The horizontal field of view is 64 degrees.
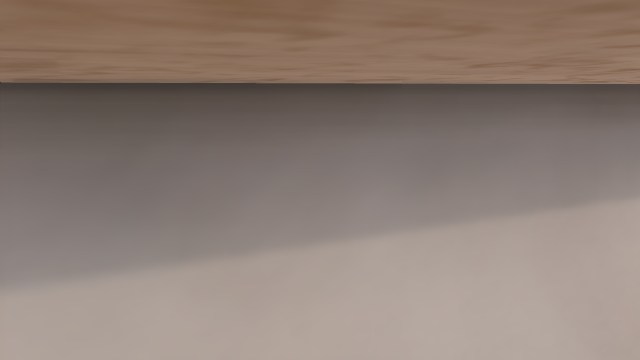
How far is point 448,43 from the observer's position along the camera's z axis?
0.15 metres

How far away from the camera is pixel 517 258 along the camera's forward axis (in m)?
0.43

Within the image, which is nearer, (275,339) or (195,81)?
(195,81)

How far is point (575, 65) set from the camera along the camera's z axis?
0.25 meters

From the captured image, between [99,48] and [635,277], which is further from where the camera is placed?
[635,277]

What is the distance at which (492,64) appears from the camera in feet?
0.75

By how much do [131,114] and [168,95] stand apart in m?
0.02

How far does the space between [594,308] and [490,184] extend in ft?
0.61

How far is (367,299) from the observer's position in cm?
37.1

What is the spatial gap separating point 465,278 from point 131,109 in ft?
0.92

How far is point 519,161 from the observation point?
42.2 centimetres

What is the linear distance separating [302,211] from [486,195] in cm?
16.1

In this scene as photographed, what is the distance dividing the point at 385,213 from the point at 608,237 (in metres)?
0.25

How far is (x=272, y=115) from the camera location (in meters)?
0.33

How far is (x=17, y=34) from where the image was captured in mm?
119

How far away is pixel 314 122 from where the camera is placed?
33.8 cm

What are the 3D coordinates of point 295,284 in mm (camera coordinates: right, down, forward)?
(-16, 70, 344)

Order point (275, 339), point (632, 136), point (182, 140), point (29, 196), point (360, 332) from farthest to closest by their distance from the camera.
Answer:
point (632, 136)
point (360, 332)
point (275, 339)
point (182, 140)
point (29, 196)

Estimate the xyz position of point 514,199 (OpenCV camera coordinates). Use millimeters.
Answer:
(161, 16, 424)

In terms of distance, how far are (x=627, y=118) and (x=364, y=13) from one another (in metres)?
0.46

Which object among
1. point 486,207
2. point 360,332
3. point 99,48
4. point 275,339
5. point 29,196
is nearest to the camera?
point 99,48

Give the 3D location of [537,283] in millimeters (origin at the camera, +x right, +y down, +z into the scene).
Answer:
(190, 90, 446)

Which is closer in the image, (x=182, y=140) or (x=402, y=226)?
(x=182, y=140)
